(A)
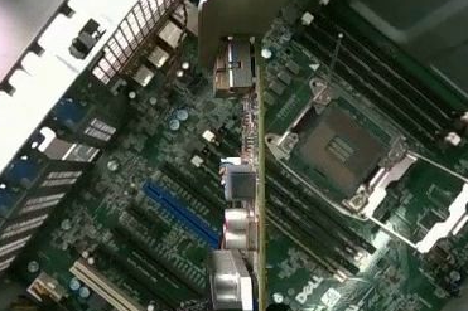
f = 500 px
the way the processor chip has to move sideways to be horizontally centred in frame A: left.
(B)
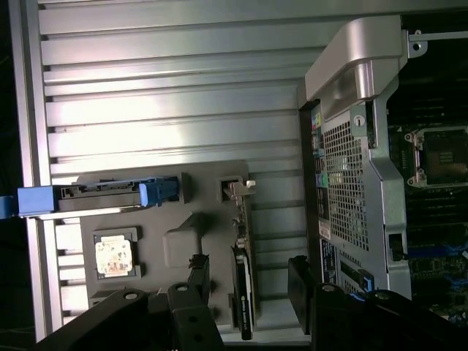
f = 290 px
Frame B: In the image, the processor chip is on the left.
